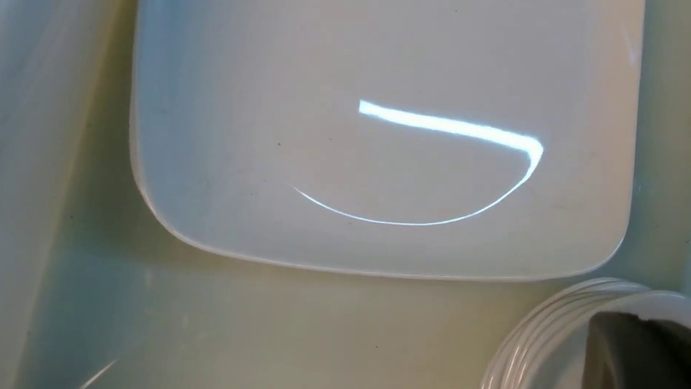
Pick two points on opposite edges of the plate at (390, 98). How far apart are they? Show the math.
Real size ≈ 24.4 cm
Opposite edges: (132, 89), (637, 98)
Apparent size = √((637 − 132)² + (98 − 89)²) = 505 px
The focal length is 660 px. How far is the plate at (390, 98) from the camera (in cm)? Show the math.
Distance = focal length × real size / apparent size = 660 × 24.4 / 505 = 31.9 cm
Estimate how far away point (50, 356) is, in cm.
29.0
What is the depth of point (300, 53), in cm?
30.1
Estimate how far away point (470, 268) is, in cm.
31.3
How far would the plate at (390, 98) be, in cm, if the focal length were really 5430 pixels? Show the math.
Distance = focal length × real size / apparent size = 5430 × 24.4 / 505 = 262.4 cm
